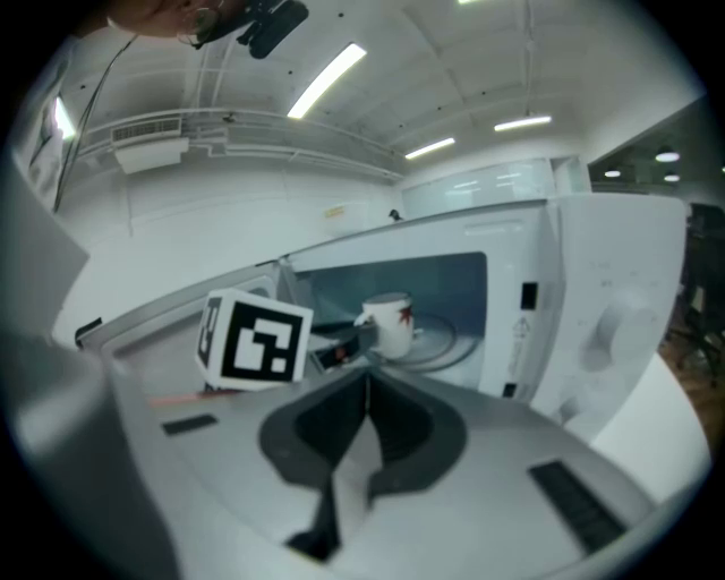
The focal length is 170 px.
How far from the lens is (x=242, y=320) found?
96 mm

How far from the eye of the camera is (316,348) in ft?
0.462

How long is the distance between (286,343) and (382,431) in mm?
86

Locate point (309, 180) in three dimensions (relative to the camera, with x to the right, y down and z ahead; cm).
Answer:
(-119.9, -215.8, 311.6)

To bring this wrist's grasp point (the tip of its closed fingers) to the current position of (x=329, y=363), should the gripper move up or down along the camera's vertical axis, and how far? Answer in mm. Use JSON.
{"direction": "down", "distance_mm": 20}

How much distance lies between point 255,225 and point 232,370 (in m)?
3.130

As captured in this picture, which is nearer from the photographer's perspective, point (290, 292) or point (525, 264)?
point (525, 264)

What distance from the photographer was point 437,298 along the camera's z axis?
1.267 ft

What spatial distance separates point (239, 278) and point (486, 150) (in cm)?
569.5

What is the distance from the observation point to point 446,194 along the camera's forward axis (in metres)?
4.328

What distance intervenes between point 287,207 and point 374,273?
10.189 feet

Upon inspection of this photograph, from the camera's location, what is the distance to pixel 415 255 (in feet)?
0.478

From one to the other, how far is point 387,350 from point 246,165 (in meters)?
3.641

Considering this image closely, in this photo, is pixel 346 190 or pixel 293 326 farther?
pixel 346 190

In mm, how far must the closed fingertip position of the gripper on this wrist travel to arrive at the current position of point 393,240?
109

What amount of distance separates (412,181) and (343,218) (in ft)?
19.006

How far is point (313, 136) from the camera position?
2721 millimetres

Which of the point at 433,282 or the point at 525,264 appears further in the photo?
the point at 433,282

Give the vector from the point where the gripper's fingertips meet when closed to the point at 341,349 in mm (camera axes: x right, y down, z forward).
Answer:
(-20, 13, 60)

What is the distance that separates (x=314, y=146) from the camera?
2756 mm

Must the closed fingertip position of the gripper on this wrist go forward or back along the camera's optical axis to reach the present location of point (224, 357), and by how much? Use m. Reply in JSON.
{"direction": "back", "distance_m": 0.023}

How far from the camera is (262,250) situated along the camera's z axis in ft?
8.348

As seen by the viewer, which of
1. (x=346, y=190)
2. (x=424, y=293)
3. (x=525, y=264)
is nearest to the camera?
(x=525, y=264)

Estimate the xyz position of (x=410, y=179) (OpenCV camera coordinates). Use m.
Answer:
(1.374, -3.375, 4.882)

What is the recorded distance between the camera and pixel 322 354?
141 millimetres

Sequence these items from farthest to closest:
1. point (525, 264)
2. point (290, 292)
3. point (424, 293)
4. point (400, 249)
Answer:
point (424, 293)
point (290, 292)
point (400, 249)
point (525, 264)

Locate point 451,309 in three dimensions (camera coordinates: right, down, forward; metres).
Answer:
(0.185, 0.055, 0.352)
